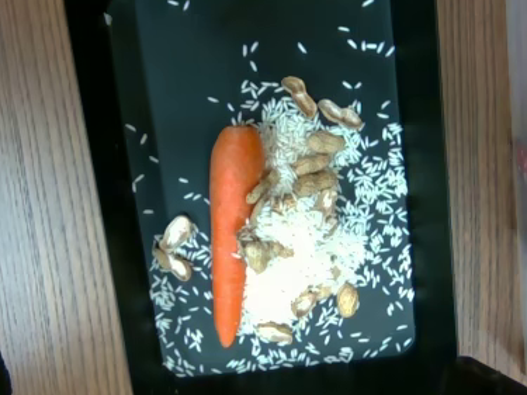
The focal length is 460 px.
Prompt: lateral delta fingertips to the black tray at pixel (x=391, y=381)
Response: Right 10.7 cm

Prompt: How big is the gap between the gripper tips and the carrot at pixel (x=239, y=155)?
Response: 17.3 cm

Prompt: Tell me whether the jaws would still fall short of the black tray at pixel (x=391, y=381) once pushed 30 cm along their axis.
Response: No

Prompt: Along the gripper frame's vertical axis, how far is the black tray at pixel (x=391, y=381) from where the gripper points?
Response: Down 15.5 cm

